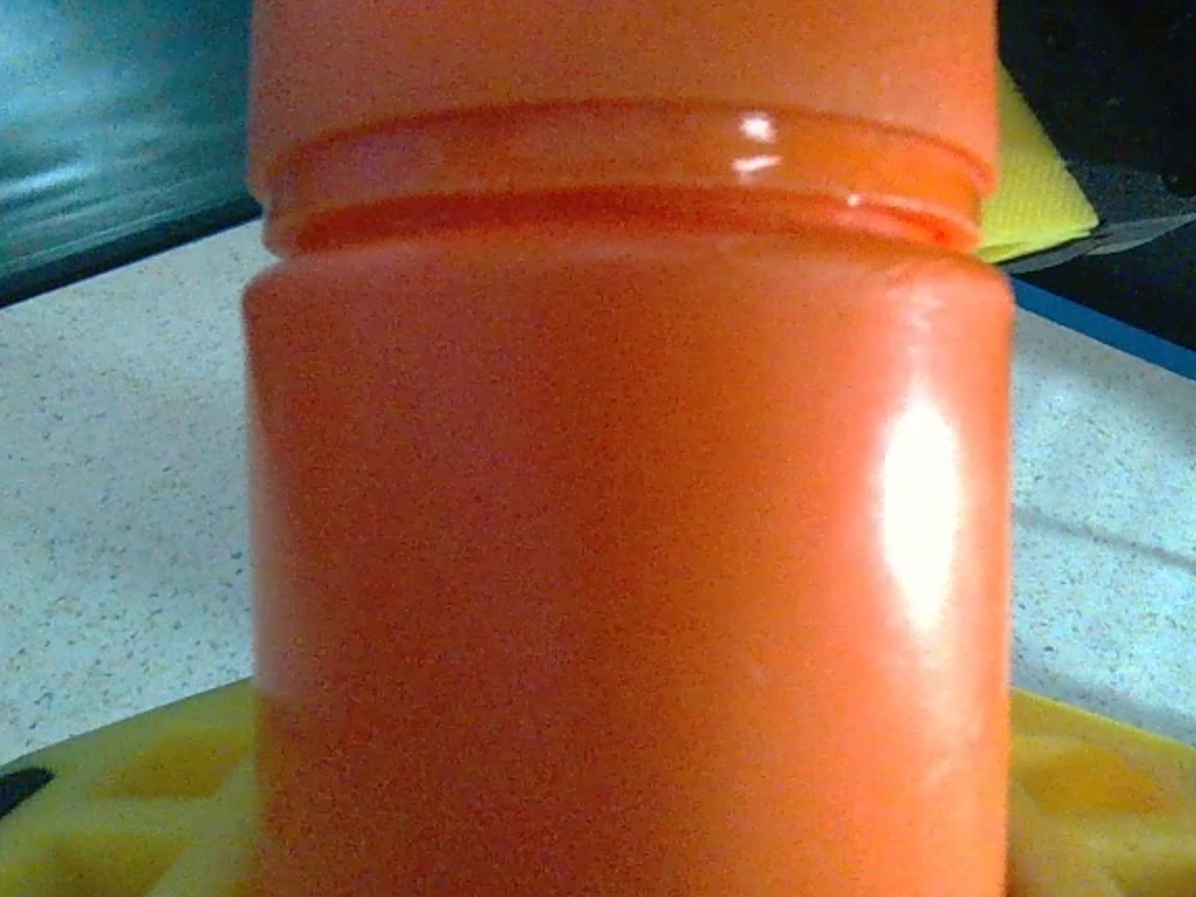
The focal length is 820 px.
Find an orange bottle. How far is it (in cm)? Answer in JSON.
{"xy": [629, 328], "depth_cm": 4.3}
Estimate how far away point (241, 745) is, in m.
0.07
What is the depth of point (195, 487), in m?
0.38
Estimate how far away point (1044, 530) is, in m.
0.41
